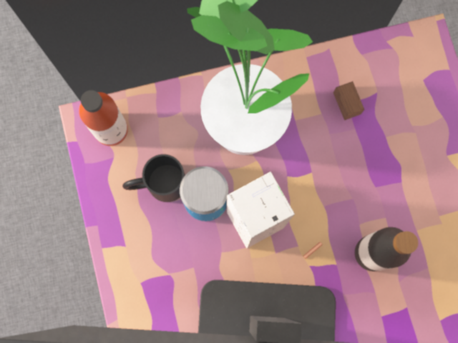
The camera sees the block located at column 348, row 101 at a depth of 1.20 meters.
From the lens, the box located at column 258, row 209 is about 0.99 meters away.
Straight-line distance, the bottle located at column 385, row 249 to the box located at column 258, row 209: 0.19 meters.
